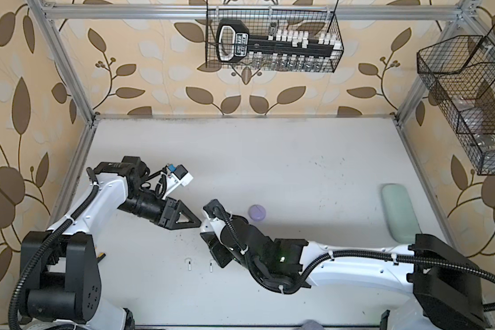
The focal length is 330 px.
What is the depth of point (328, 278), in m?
0.531
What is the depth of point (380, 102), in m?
1.206
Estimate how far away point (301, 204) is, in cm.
99.2
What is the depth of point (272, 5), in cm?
93.1
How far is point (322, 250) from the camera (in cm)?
55.7
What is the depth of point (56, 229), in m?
0.478
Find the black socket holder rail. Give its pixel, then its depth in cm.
(234, 42), 84.5 cm
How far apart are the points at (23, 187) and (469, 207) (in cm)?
124.5
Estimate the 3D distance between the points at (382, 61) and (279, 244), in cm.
77.4
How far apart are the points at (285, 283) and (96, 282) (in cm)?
31.0
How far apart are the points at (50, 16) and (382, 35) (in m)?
0.987
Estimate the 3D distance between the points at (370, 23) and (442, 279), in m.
0.766
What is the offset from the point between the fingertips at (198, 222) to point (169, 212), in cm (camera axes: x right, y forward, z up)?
-5.8, -6.9, 3.6
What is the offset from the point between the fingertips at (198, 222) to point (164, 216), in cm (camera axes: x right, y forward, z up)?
-6.7, -7.5, 2.9
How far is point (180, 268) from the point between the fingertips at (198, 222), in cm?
18.4
